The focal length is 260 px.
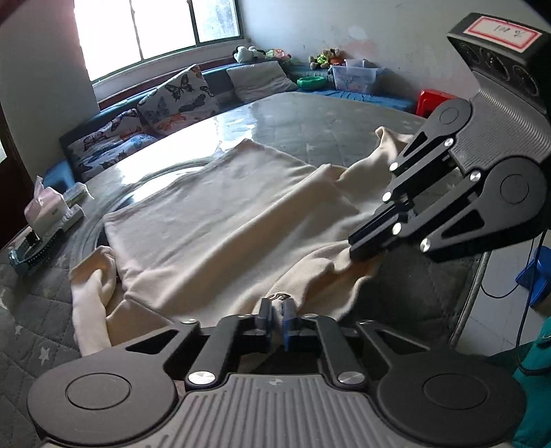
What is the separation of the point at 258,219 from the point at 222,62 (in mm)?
2825

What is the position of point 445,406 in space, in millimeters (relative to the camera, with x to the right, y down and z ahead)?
(40, 39, 41)

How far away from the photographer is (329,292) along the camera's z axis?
18.0 centimetres

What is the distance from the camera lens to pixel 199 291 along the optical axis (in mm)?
208

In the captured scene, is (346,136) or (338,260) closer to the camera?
(338,260)

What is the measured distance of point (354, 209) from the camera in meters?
0.264

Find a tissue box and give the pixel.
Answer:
(48, 210)

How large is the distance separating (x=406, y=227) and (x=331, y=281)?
0.070 m

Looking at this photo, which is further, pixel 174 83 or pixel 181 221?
pixel 174 83

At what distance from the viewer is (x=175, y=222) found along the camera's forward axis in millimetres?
303

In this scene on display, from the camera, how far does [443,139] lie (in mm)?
144

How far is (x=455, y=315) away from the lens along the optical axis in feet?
0.553

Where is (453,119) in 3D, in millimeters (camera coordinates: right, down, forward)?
(128, -89, 137)

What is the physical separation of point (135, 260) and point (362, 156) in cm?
35.0

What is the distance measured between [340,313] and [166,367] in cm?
12.4

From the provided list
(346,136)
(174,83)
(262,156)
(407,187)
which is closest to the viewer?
(407,187)

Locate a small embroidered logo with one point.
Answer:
[277,296]

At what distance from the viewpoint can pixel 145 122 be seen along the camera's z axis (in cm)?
163.1

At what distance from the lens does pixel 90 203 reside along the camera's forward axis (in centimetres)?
39.3

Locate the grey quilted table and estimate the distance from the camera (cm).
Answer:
[327, 124], 48.6 cm
